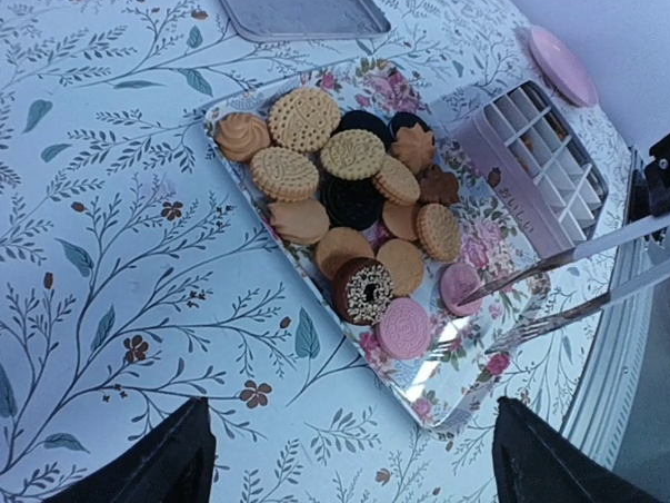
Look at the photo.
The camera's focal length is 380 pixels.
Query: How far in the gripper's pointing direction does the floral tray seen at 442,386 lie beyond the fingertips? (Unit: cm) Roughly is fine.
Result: 12 cm.
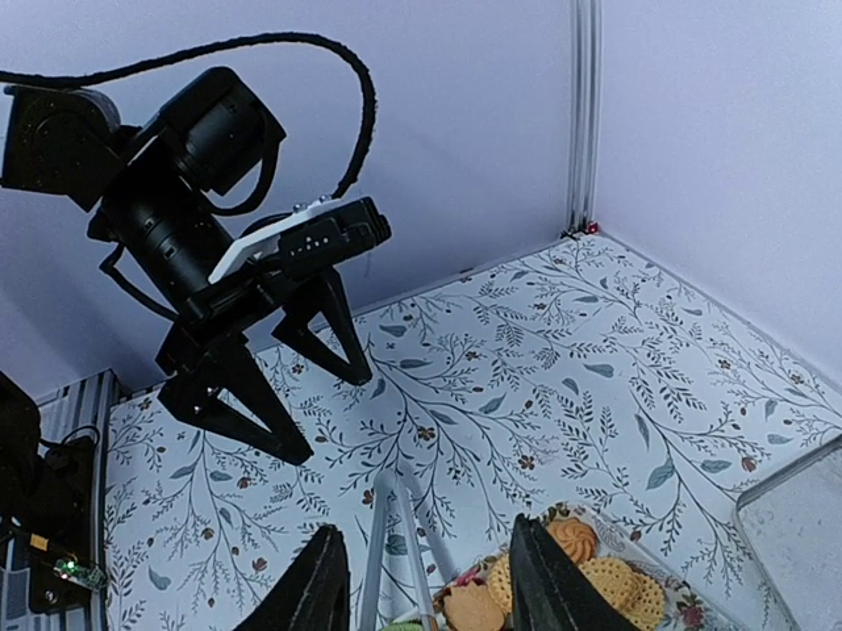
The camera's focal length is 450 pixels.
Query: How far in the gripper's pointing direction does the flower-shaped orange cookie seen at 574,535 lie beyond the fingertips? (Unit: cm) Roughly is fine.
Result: 12 cm.
